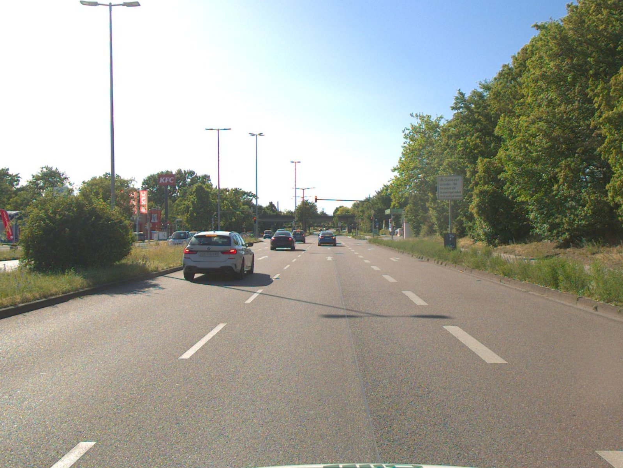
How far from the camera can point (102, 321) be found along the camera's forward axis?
1033 cm

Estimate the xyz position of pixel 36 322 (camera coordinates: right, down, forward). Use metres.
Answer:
(-4.42, 1.36, 10.35)

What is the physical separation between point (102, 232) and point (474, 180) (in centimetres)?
2709

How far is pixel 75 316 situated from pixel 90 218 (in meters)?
7.77

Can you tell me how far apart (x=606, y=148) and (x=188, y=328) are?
1552cm

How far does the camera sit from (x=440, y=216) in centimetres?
5599

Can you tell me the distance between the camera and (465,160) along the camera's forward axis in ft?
140

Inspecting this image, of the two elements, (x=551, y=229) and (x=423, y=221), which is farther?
(x=423, y=221)

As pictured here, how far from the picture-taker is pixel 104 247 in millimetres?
18361

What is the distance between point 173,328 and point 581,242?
879 inches

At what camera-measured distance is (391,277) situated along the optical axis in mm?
20510

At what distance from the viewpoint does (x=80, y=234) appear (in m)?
18.0

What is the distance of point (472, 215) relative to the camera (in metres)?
44.2

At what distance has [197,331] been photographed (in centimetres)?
956

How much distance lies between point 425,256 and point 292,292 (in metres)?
20.6

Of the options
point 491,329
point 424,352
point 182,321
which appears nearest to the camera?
point 424,352

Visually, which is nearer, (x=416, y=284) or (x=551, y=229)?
(x=416, y=284)

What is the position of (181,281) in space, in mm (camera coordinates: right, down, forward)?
(-3739, 1313, 18309)

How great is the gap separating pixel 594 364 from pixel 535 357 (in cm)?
70

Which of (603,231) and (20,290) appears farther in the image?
(603,231)

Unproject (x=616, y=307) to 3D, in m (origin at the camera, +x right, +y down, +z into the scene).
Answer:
(5.78, 1.34, 11.66)

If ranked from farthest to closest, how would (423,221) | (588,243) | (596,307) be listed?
(423,221), (588,243), (596,307)

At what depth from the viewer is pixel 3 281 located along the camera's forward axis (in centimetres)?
1402
